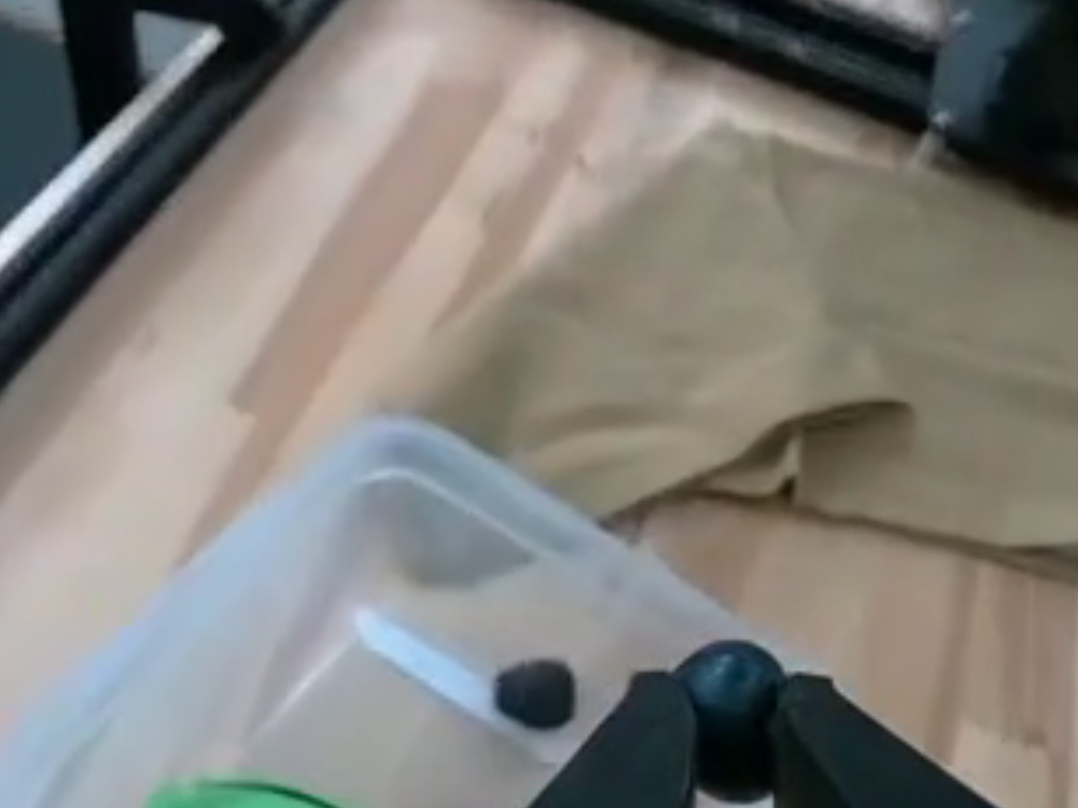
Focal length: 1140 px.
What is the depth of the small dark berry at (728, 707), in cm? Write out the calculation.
Real size ≈ 1.5 cm
Endpoints: (728, 641), (728, 802)
Apparent size = 802 - 641 = 161 px
Distance = focal length * real size / apparent size = 1140 * 1.5 / 161 = 10.6 cm
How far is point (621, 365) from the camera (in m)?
0.47
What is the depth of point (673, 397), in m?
0.47
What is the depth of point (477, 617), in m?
0.40
